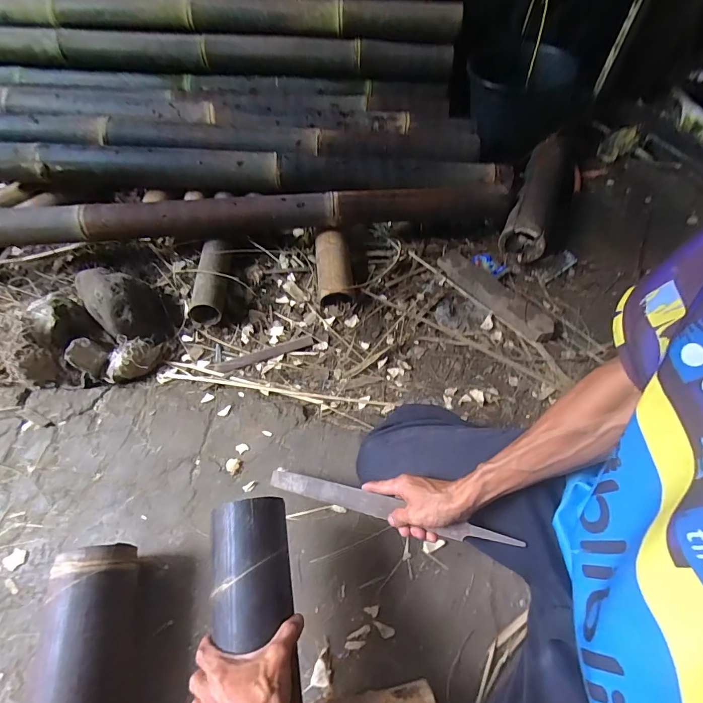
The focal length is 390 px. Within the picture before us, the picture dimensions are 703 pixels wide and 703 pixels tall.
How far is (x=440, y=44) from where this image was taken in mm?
984

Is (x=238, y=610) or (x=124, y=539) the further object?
(x=124, y=539)

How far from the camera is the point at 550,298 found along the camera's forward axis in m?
0.864

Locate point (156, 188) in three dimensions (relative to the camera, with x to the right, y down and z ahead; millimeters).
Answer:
(-471, -395, 940)

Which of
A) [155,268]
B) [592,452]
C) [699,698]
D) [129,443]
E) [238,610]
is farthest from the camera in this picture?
[155,268]

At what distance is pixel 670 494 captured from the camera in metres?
0.236

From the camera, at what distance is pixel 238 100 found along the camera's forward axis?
960 mm

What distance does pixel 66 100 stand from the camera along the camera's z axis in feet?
3.124

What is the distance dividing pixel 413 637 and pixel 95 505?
1.693 feet

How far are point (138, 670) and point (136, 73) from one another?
1.288m

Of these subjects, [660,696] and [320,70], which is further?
[320,70]

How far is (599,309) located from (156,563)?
0.954 meters

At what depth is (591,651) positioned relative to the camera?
10.37 inches

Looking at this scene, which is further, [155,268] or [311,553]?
[155,268]

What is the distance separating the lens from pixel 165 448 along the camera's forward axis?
659mm

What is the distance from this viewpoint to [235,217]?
0.809 metres

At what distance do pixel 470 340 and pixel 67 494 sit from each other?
766 millimetres

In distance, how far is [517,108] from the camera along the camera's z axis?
108.7 cm

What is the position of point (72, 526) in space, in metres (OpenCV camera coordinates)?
(-0.429, 0.270, 0.598)

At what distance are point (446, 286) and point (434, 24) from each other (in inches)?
26.19

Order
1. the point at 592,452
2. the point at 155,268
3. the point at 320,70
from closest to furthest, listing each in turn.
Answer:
the point at 592,452
the point at 155,268
the point at 320,70

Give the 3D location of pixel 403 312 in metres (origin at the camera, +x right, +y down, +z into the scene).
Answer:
(0.113, -0.084, 0.844)

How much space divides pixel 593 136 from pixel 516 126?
21.4cm
